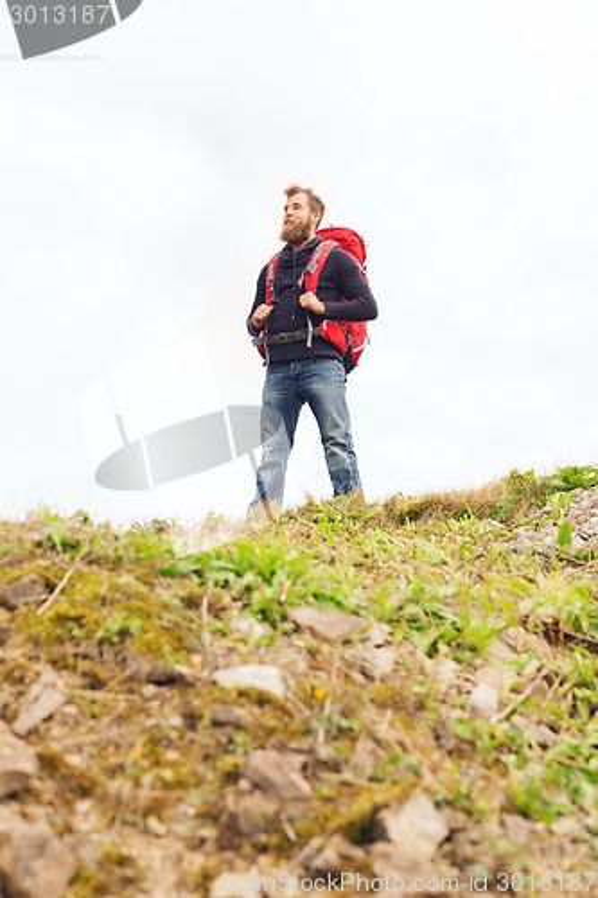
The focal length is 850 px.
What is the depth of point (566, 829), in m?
3.188
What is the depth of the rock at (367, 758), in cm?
304.7
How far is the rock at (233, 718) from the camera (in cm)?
304.1
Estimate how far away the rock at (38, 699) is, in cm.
305.5
